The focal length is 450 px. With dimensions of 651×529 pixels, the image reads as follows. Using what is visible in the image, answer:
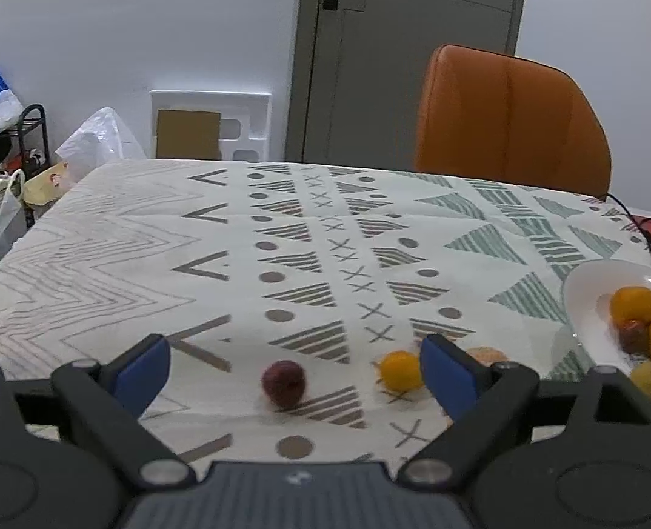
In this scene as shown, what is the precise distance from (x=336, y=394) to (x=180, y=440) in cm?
9.1

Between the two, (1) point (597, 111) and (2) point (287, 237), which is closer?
(2) point (287, 237)

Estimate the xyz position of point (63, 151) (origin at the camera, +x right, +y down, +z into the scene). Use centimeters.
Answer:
(-93.4, -39.5, 138.1)

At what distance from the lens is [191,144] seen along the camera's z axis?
1.60 metres

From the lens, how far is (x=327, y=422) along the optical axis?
0.23 m

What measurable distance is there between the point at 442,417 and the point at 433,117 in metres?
0.56

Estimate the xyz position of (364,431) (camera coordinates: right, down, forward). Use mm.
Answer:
(22, 90, 230)

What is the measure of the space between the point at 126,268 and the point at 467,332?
0.25 metres

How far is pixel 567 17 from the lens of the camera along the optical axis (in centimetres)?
122.5

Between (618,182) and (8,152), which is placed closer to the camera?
(618,182)

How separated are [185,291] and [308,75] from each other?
1464mm

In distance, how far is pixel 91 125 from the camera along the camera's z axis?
4.528 feet

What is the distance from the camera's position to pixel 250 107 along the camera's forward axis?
159.4 centimetres

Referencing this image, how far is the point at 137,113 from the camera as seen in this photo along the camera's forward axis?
156.2cm

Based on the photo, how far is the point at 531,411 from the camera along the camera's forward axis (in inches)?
3.46

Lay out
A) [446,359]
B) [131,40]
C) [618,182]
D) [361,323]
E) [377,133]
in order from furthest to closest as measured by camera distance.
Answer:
[377,133]
[131,40]
[618,182]
[361,323]
[446,359]

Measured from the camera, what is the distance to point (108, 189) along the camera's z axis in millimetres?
421

